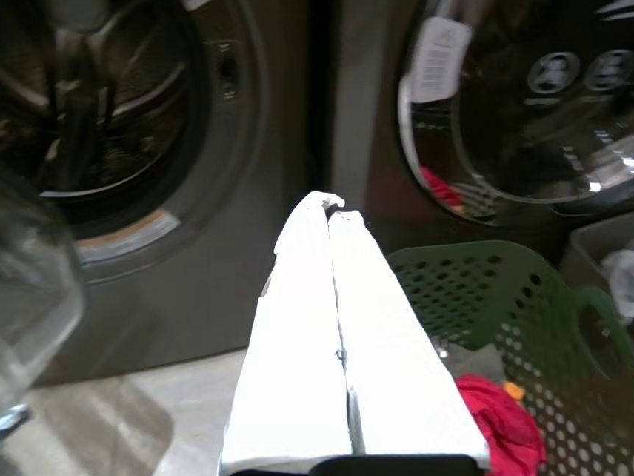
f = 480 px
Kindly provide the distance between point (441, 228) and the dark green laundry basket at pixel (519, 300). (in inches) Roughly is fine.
approximately 7 in
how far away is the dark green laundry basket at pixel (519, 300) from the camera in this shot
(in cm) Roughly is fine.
approximately 79 cm
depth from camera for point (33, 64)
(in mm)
approximately 966 mm
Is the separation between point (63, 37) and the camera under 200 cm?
yep
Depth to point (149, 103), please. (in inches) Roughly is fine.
approximately 42 in
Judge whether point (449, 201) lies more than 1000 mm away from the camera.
nope
